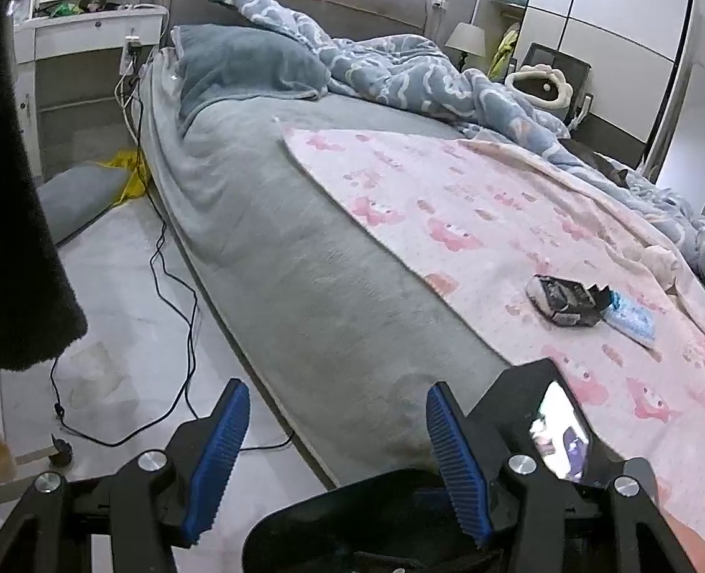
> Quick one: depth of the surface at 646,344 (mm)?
~325 millimeters
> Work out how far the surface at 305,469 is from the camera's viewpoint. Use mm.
~598 millimeters
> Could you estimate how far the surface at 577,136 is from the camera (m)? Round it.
~1.94 meters
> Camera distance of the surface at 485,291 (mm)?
~343 millimeters
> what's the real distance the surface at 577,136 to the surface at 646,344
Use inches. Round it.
~86 inches
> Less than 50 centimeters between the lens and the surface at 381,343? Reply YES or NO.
YES
